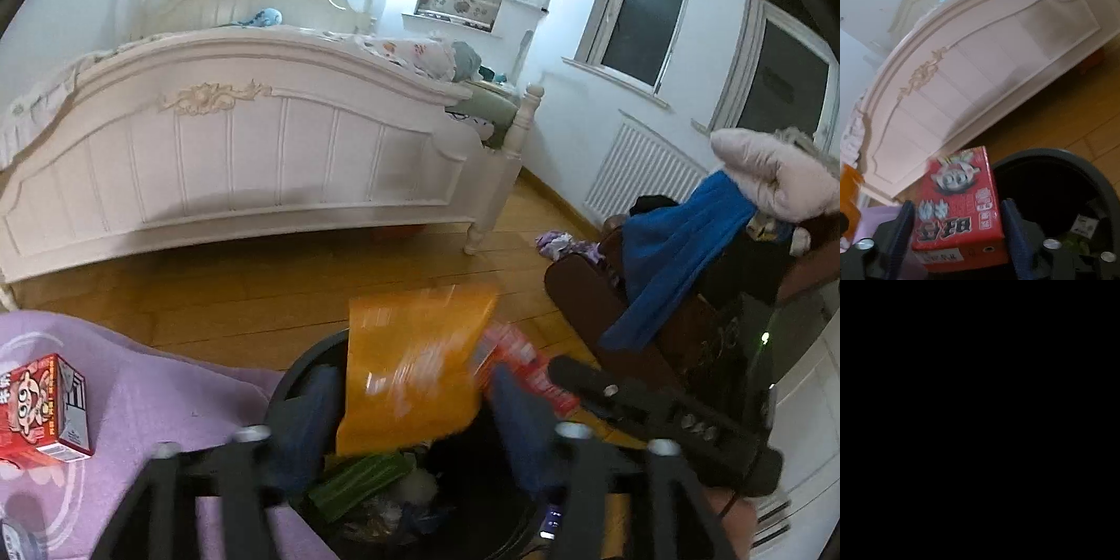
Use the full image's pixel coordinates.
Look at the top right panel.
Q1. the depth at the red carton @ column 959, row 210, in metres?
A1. 0.114m from the camera.

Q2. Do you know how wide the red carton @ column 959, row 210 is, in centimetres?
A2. It's about 4.8cm across.

